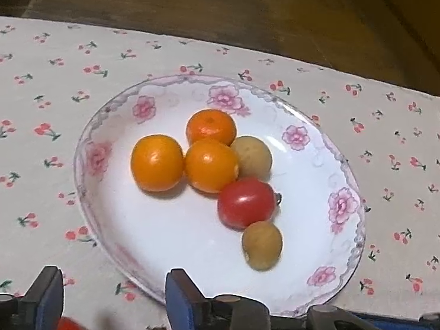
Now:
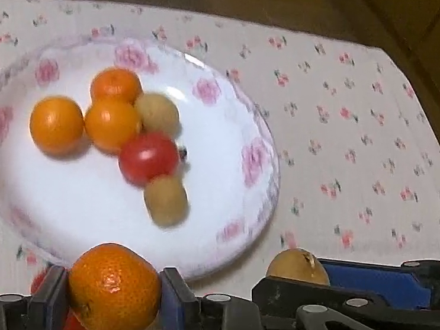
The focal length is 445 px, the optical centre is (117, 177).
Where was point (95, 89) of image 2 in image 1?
[191, 128]
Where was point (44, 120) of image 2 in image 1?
[147, 158]
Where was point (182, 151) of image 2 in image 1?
[278, 197]
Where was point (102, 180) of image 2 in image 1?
[200, 220]
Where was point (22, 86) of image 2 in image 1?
[120, 121]
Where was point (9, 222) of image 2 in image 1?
[118, 261]
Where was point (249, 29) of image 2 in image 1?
[326, 75]
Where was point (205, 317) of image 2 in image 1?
on the gripper
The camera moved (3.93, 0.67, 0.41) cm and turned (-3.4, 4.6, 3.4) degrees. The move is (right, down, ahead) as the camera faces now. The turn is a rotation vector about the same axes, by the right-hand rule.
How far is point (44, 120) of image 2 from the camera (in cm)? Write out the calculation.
In image 1: (147, 158)
Lens distortion: small
Without the rotation = (147, 158) rotated by (3.4, -4.6, -3.4) degrees = (109, 131)
Shift in x = 109 - 44 = 65 px
Pixels from centre = 109 - 117 = -8 px
Depth = (focal length * move right - pixels from centre * move ahead) / shift = (445 * 3.93 - (-8) * 0.41) / 65 = (1748.85 - (-3.28)) / 65 = 1752.13 / 65 = 27.0 cm
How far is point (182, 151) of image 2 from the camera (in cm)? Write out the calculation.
In image 1: (278, 197)
Lens distortion: too large to triangulate
Estimated depth: about 27.4 cm
